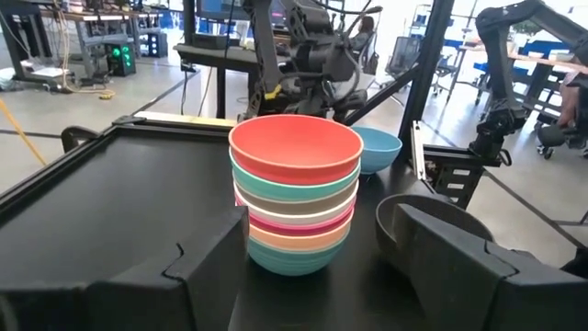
the turquoise bowl seen at [282, 262] lateral offset from the gripper axis (centimeters) ... left by 2.7
the turquoise bowl seen at [282, 262] z distance from camera (centimeters) ... 34.6
finger alignment to the salmon-orange bowl seen at [287, 243] (centimeters) ... left by 2.1, down by 13.3
gripper-frame vertical shift to the turquoise bowl seen at [282, 262] (centimeters) ... down by 16.6
TCP approach offset of the salmon-orange bowl seen at [287, 243] (centimeters) ... 18.2
